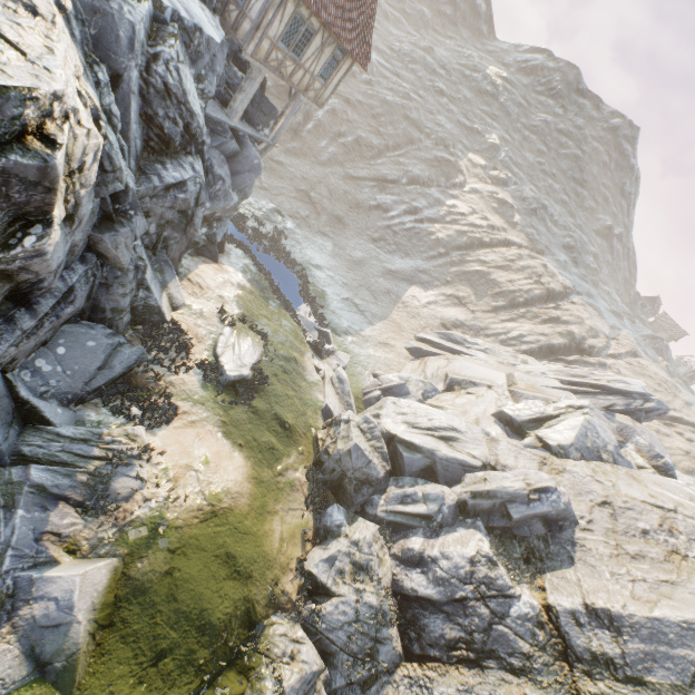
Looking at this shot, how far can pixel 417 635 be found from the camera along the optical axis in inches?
458

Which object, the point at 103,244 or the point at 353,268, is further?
the point at 353,268

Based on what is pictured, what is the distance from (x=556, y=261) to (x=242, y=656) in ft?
203

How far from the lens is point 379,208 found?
39.4 meters

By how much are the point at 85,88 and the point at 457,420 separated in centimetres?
1914

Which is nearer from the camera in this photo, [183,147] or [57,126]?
[57,126]

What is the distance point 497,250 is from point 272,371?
38.8m

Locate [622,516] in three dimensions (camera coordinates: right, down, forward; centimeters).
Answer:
(1105, 678, 1443)

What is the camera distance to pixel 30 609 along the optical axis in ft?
21.3

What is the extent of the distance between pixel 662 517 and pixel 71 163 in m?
21.2

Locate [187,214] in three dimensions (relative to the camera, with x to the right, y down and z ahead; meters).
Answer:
(-5.91, -4.93, 13.13)

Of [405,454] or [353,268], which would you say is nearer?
[405,454]

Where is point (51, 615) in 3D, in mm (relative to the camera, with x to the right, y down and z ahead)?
(-5457, 4942, 6610)

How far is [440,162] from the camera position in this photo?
50.5m

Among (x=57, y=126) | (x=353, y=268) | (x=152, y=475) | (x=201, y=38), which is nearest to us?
(x=57, y=126)

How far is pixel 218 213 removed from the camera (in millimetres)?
17435

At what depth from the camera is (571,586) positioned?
11958 mm

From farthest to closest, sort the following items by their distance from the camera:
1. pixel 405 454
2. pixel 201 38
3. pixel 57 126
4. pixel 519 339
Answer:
1. pixel 519 339
2. pixel 405 454
3. pixel 201 38
4. pixel 57 126

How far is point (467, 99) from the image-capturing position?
6942 centimetres

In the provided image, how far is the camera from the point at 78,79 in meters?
6.16

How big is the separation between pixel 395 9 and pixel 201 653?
101221mm

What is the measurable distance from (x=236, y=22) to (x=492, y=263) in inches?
1417

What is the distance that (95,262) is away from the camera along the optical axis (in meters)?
8.69
